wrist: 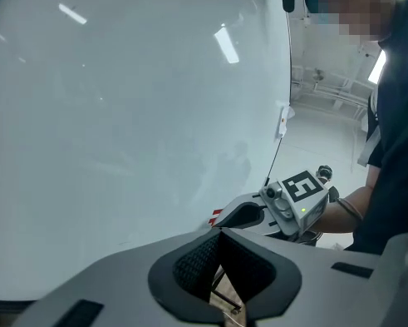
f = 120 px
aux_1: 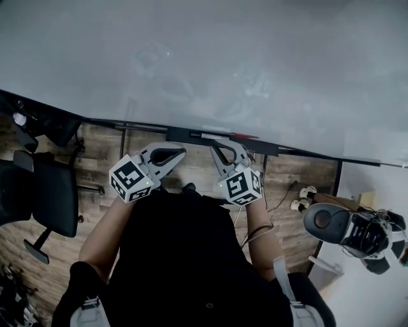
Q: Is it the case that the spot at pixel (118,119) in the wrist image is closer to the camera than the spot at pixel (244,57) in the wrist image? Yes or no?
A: yes
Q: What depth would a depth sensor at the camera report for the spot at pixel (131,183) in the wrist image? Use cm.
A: The depth is 10.2 cm.
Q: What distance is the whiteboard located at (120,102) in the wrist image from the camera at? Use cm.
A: The camera is 7.6 cm from the whiteboard located at (120,102) in the wrist image.
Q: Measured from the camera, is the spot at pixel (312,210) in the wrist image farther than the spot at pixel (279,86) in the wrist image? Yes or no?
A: no
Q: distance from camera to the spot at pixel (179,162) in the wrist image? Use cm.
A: It's about 14.1 cm away.
